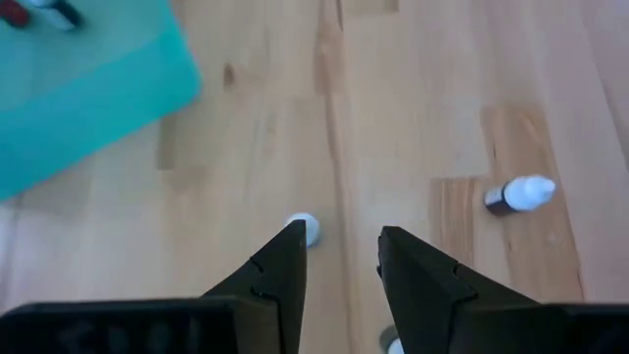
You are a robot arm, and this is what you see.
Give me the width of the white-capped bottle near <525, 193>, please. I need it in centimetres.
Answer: 2
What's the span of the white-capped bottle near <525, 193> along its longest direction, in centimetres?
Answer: 4
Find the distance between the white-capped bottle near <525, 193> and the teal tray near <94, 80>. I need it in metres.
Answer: 0.23
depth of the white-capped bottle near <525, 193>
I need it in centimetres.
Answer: 16
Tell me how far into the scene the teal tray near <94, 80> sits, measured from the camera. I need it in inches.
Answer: 6
